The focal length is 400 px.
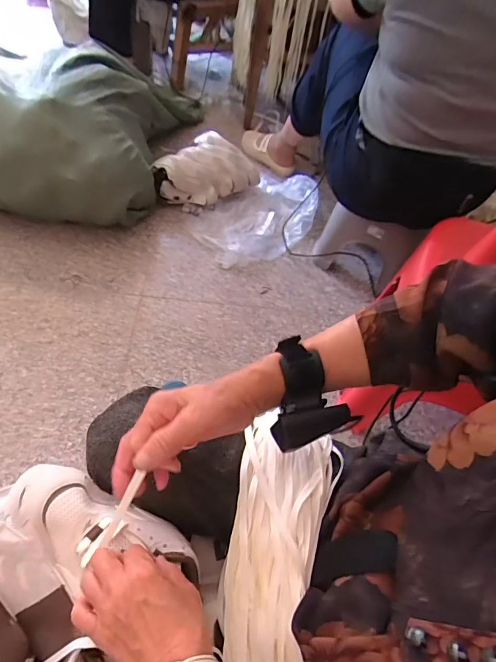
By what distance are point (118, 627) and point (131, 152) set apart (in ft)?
3.74

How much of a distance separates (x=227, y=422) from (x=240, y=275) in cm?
89.1

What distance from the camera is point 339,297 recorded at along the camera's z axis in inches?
47.54

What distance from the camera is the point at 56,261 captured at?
1.15 m

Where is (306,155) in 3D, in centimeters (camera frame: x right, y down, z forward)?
(19.7, -61.1, 157.6)

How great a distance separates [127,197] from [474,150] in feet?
2.70

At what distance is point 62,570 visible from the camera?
348 mm

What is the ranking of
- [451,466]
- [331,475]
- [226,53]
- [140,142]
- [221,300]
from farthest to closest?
[226,53], [140,142], [221,300], [331,475], [451,466]

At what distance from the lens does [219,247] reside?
1.24 m

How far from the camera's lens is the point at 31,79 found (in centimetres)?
103.6

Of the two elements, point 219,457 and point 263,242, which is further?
point 263,242

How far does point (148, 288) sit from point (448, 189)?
75.8cm

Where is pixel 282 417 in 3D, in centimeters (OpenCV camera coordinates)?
(3.0, 8.0, 36.4)

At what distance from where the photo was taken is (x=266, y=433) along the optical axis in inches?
17.66

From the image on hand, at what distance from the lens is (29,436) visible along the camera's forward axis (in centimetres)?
82.8

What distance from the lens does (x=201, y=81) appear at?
192.8 cm

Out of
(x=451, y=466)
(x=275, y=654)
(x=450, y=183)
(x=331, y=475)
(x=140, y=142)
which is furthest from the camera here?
(x=140, y=142)

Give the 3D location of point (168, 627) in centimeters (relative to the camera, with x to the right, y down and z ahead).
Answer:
(-5.8, 21.9, 26.8)

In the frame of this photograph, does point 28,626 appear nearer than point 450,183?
Yes

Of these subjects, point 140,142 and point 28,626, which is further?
point 140,142

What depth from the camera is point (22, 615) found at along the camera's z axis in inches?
12.94

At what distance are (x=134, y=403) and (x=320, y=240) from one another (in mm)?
960

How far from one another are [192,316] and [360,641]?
0.89 meters
